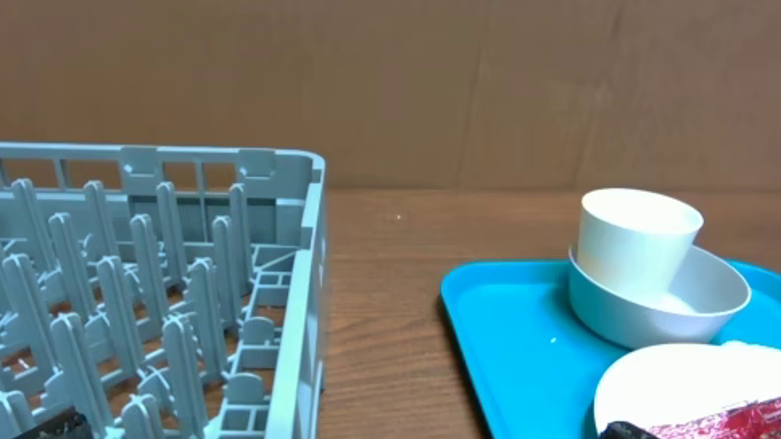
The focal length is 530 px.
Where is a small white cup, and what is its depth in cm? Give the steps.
Pixel: (638, 225)
Endpoints: (582, 214), (681, 263)
Size in the image = √((681 − 582)² + (263 − 214)²) = 110 px
Physical size ≈ 7.1 cm
Depth = focal length × physical size / size in the image = 530 × 7.1 / 110 = 34.2 cm
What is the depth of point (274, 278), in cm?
42.3
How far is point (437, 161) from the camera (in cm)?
60.9
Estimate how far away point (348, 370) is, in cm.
35.7
